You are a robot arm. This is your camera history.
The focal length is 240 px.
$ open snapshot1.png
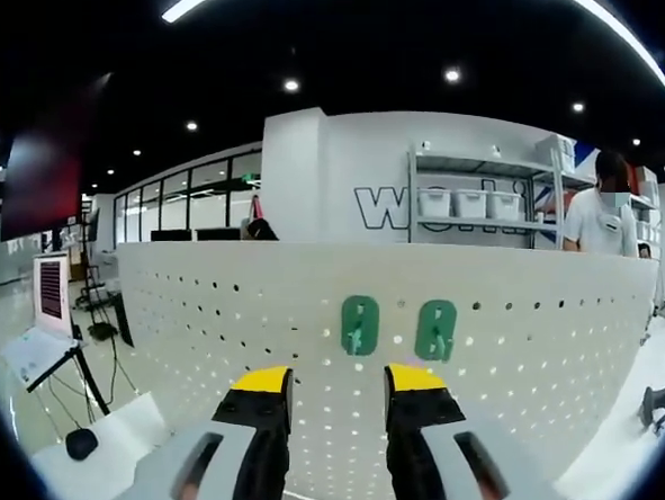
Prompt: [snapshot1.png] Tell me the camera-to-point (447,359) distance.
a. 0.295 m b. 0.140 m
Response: b

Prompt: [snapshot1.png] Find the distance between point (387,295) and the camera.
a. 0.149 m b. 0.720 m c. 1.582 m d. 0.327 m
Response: a

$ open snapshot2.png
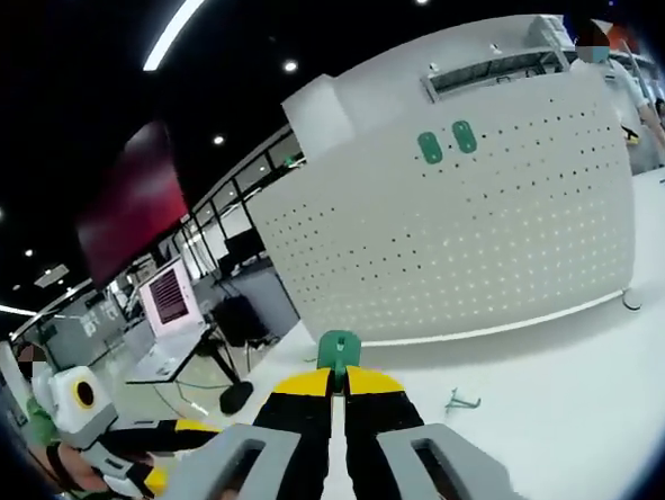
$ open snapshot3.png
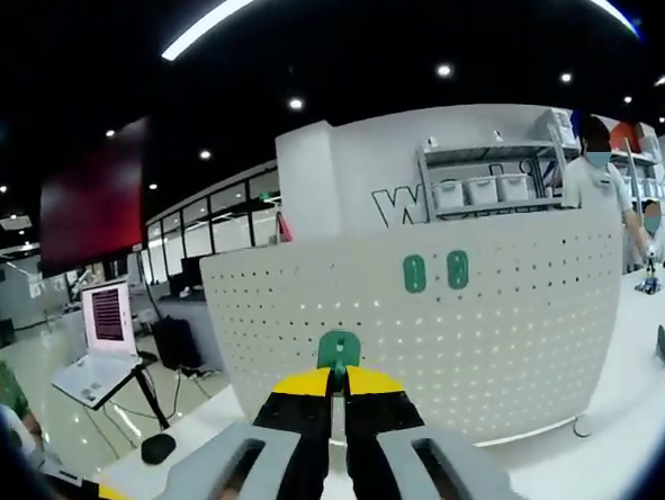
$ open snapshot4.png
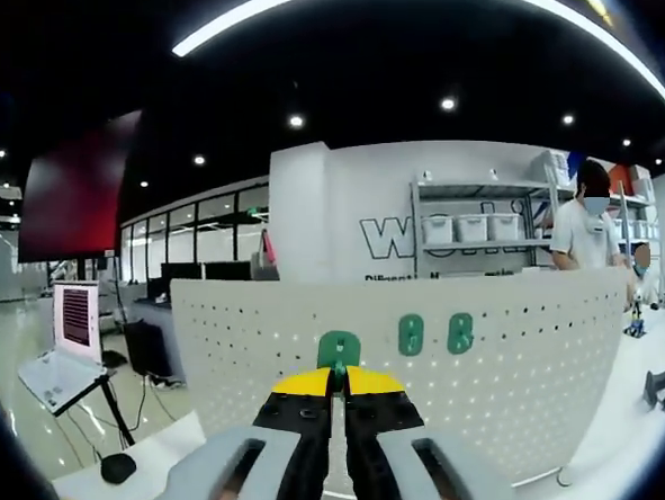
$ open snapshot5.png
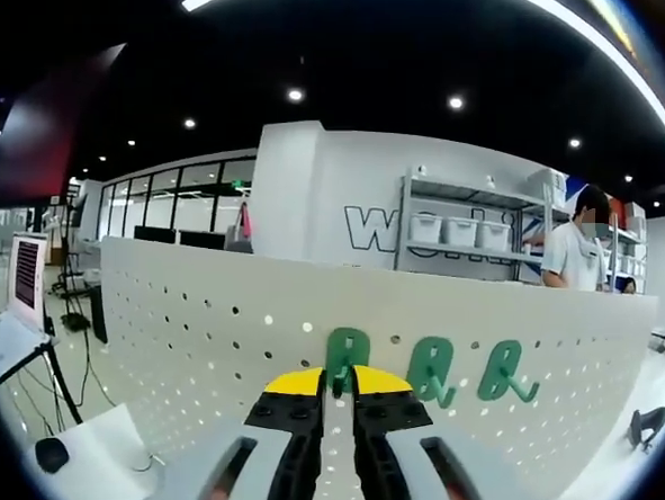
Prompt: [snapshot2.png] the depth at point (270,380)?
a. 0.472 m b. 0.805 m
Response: a

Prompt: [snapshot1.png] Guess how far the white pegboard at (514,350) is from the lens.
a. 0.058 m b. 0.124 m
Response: b

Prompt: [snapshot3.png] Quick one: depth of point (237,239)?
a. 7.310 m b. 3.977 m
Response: b

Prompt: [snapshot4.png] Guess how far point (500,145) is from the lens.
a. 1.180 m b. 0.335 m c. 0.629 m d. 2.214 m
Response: d

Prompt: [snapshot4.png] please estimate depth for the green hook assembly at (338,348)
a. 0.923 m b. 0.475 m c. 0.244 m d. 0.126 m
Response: d

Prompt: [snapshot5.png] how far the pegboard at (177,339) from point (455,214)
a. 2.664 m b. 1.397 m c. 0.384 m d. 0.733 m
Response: a

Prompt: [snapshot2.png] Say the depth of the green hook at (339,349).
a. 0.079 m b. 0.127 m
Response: b

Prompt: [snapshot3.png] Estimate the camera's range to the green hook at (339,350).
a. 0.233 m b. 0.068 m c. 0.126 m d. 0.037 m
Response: c

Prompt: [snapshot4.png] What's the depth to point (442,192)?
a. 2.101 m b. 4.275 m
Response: a

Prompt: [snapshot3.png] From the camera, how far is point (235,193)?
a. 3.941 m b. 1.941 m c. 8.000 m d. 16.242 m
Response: a

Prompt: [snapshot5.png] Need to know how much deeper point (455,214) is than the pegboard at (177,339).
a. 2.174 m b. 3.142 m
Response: a

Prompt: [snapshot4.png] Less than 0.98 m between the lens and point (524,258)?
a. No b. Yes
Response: a

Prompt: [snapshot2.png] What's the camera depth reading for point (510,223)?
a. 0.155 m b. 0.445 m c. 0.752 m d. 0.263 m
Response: d

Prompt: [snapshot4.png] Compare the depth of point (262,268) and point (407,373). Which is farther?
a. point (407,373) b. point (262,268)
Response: b

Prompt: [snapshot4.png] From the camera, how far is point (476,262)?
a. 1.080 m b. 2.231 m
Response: b

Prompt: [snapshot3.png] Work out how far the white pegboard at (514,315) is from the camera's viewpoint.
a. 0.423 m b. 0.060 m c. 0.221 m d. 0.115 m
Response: c

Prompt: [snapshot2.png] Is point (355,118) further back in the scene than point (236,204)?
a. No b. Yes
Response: a

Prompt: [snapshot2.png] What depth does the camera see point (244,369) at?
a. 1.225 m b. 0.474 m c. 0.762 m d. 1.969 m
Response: d

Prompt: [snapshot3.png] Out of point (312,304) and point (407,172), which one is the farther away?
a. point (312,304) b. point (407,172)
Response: b

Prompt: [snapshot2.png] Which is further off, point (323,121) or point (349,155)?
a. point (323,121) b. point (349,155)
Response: a

